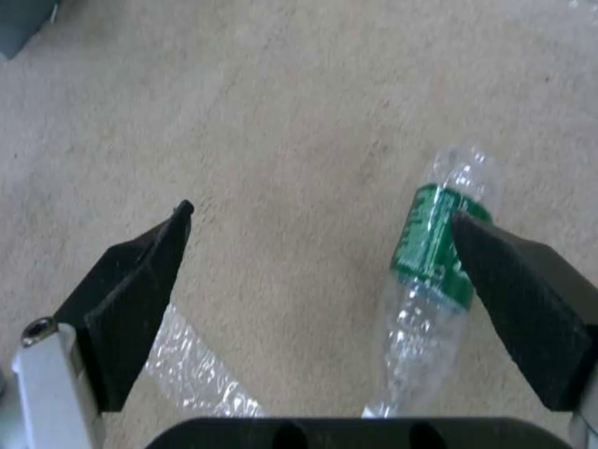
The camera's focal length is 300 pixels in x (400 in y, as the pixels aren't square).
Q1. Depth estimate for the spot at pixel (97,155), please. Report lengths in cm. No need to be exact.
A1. The camera is 34 cm from the spot at pixel (97,155).

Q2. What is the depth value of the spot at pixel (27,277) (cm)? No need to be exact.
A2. The spot at pixel (27,277) sits about 31 cm away.

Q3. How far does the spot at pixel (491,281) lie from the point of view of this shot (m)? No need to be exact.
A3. Depth: 0.10 m.

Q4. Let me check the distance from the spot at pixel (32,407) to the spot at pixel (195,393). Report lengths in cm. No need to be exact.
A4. Around 20 cm.

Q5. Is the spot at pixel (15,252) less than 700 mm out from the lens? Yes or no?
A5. Yes.

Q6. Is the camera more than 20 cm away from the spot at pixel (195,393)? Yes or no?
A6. Yes.

